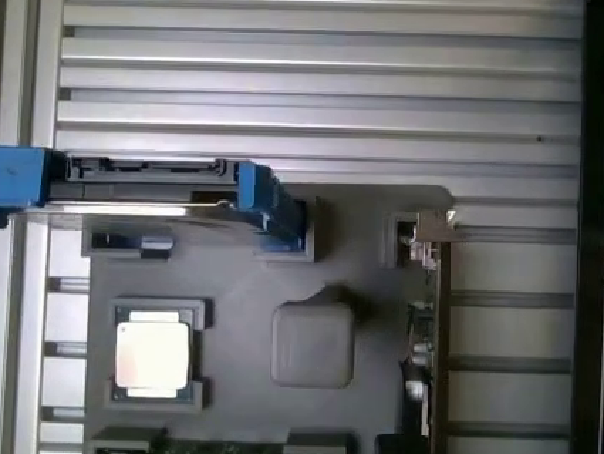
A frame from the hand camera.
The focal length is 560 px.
What's the depth to the gpu at (427, 318)? Answer in m.
Answer: 0.266
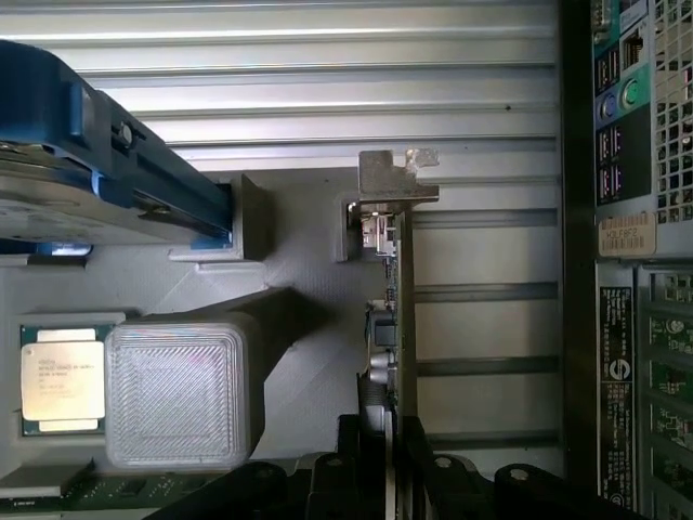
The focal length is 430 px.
What's the depth to the blue-railed drive at (108, 163)? Answer in m.
Answer: 0.089
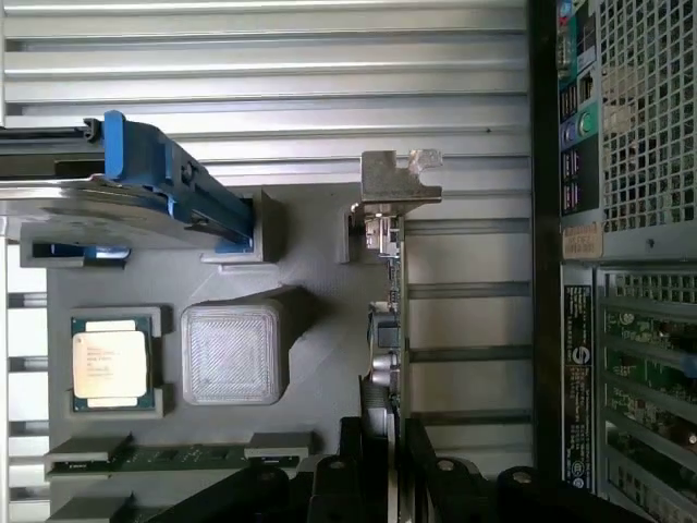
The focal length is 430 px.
What's the depth to the gpu at (390, 327)? Answer in m.
Answer: 0.148
